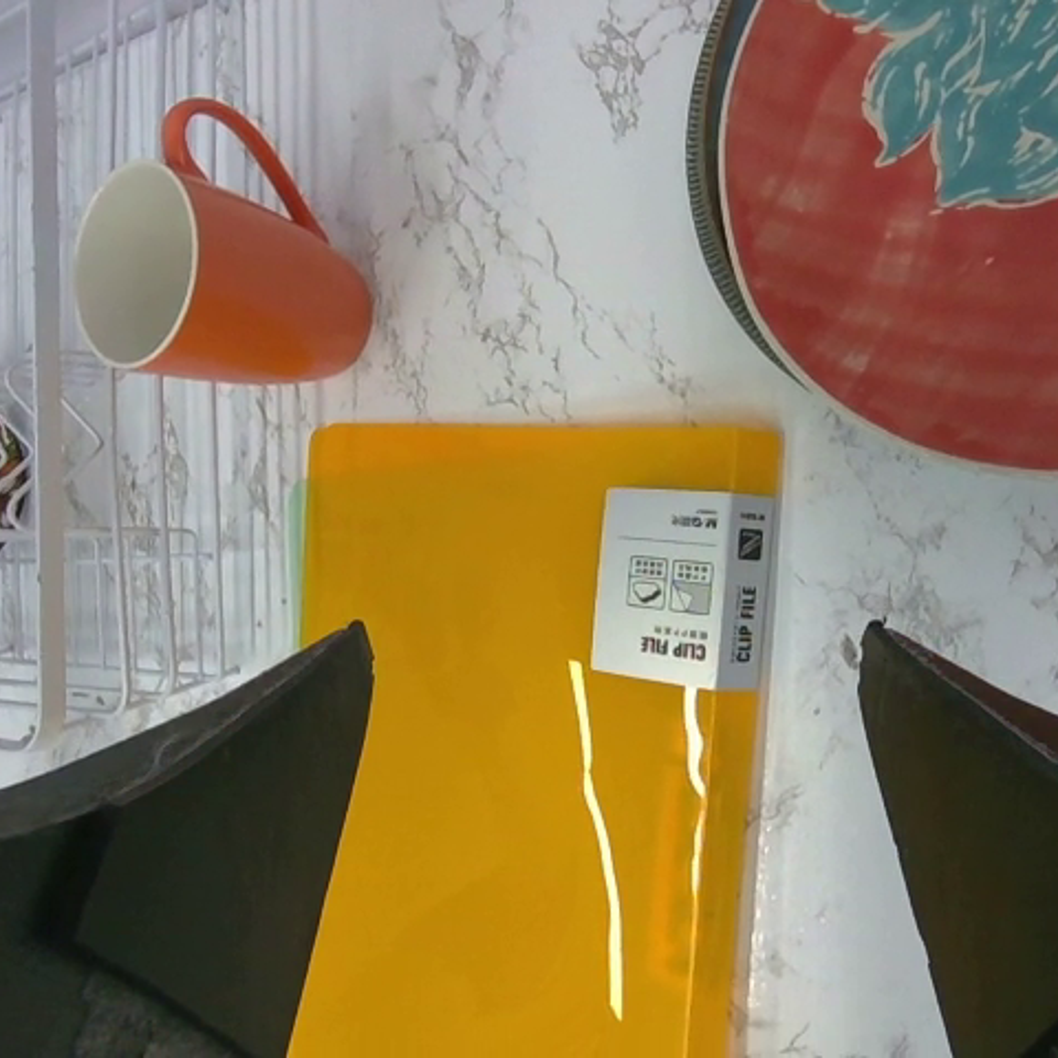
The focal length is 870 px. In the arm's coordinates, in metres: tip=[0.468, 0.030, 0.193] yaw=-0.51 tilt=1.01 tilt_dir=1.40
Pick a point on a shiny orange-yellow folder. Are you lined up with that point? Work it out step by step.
Shiny orange-yellow folder: pixel (521, 772)
Where the gripper would land if it went straight down: (852, 614)
Gap right in the picture ≈ -0.134 m
Gap up in the picture ≈ -0.065 m
Picture right, in the arm's axes = (cos(yaw), sin(yaw)) = (cos(-0.51), sin(-0.51)) = (0.873, -0.488)
Picture up, in the arm's axes = (-sin(yaw), cos(yaw)) = (0.488, 0.873)
Move = gap right × picture right + gap up × picture up = -0.134 × (0.873, -0.488) + (-0.065) × (0.488, 0.873) = (-0.149, 0.009) m
Target = tip + move = (0.468, 0.030) + (-0.149, 0.009) = (0.319, 0.039) m
Distance to move = √((-0.149)² + 0.009²) = 0.149 m
Lined up (within 0.02 m)? 0.149 ≥ 0.02, so no
